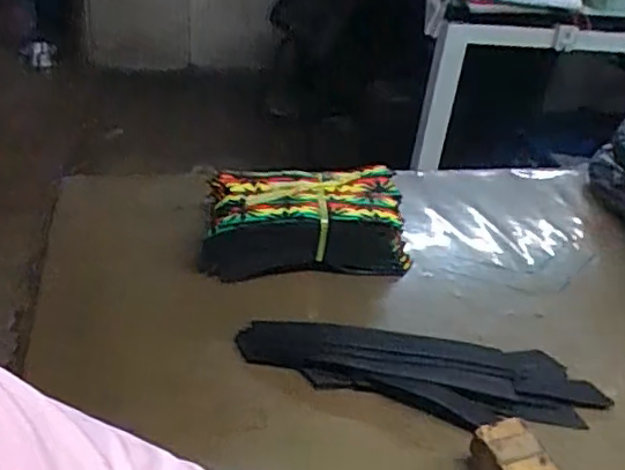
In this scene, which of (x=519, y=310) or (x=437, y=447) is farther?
(x=519, y=310)

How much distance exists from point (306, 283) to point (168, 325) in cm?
13.6

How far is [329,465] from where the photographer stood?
1.608ft

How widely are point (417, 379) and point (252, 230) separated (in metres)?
0.207

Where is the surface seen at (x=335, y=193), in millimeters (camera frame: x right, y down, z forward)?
(23, -41, 672)

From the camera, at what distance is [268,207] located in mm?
640

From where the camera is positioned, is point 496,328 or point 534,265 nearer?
point 496,328

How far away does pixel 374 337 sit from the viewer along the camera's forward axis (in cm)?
55.2

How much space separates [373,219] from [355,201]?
2.9cm

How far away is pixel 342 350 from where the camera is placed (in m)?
0.543

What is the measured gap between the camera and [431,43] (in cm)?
166.3

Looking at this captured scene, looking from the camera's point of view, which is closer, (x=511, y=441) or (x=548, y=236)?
(x=511, y=441)

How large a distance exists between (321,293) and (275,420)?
15.7 centimetres

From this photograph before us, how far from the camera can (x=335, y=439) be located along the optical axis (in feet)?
1.641

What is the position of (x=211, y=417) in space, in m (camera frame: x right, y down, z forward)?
(-0.076, 0.137, 0.514)

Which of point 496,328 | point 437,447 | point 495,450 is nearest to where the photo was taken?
point 495,450

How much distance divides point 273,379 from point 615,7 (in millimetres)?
1413

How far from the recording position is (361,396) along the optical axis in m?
0.528

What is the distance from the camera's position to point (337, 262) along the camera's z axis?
66.5cm

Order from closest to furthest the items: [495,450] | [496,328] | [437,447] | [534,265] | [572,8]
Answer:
[495,450]
[437,447]
[496,328]
[534,265]
[572,8]

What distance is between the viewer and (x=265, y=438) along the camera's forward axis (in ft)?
1.659

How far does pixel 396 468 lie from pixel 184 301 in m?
0.245

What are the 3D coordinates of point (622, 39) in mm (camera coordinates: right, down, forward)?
(738, -466, 1629)
